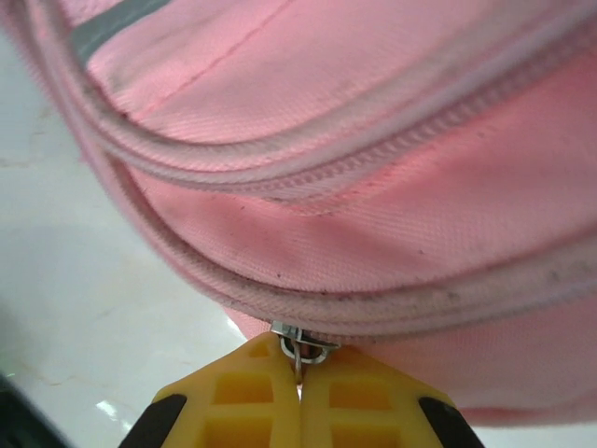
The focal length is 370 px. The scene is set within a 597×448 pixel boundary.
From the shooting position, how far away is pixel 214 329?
0.226 m

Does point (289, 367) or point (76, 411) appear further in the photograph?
point (76, 411)

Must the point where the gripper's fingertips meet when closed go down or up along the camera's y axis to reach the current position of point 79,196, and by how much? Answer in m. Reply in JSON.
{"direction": "up", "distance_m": 0.053}

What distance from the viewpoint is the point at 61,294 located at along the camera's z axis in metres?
0.265

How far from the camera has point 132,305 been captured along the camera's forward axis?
0.245 metres

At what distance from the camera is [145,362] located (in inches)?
9.50

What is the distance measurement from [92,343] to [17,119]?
0.598 ft

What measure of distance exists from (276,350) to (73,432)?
0.873 ft

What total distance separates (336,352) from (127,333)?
212mm

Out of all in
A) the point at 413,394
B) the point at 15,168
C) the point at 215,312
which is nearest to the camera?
the point at 413,394

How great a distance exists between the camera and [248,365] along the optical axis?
0.243 ft

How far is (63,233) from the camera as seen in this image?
265 millimetres

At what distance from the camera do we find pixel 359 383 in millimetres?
71

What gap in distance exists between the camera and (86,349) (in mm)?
257

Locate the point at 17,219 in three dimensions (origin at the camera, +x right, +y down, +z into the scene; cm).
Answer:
(-21.5, -0.3, 28.0)

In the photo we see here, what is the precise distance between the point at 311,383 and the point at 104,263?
230mm

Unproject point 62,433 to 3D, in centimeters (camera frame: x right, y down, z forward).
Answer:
(-16.9, 15.1, 26.3)

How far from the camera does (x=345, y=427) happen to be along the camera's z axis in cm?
5.8

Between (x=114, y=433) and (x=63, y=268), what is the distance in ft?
0.397

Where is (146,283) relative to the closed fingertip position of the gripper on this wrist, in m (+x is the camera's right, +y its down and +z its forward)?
(-0.100, 0.005, 0.147)

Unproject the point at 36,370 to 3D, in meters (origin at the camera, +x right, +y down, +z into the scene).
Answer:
(-0.194, 0.109, 0.271)

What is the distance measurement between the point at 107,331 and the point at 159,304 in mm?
48

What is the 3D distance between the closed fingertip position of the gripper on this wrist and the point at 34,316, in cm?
26.9

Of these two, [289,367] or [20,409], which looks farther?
[20,409]

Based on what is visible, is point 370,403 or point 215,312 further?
point 215,312

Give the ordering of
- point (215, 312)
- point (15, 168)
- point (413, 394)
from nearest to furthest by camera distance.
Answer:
point (413, 394) < point (215, 312) < point (15, 168)

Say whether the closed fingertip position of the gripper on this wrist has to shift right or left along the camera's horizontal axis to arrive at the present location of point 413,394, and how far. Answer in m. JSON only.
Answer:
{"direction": "right", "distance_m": 0.019}
